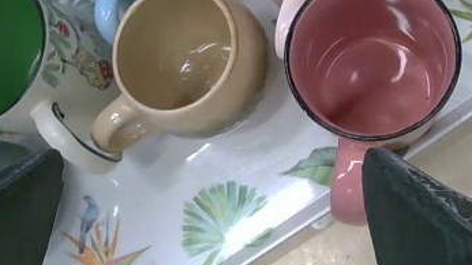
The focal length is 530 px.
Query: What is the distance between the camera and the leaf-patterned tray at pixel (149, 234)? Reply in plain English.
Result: 0.404 meters.
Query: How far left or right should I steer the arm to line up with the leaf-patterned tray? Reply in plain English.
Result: I'd say 0.060 meters to the left.
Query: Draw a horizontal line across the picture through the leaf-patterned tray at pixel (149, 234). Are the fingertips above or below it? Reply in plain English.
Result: The fingertips appear above the leaf-patterned tray at pixel (149, 234) in the picture.
